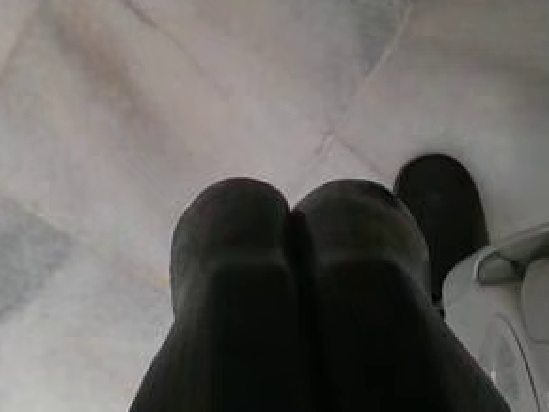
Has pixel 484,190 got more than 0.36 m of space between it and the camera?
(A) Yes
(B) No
A
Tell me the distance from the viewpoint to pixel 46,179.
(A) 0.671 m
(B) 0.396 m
A
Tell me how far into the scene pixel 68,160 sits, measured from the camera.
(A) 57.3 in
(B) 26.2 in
B
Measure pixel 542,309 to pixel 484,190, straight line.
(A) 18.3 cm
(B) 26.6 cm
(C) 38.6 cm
C
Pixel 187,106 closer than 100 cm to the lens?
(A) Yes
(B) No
A
